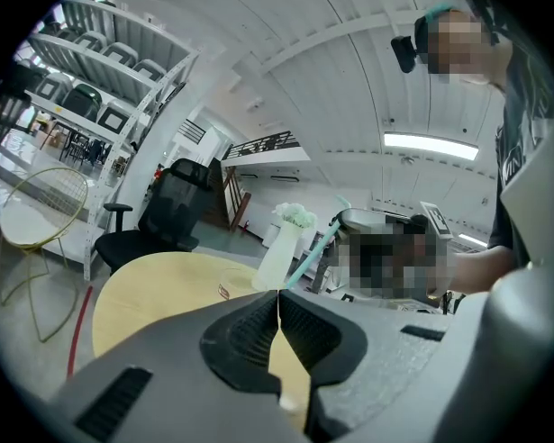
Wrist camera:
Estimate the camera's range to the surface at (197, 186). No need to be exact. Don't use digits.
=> three feet
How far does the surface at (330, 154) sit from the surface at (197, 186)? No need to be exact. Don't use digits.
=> nine feet
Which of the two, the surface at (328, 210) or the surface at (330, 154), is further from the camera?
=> the surface at (328, 210)
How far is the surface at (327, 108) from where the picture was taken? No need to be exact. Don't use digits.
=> five feet
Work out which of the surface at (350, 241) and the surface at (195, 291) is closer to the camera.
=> the surface at (350, 241)
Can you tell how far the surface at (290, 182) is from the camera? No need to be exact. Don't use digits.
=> fifteen feet
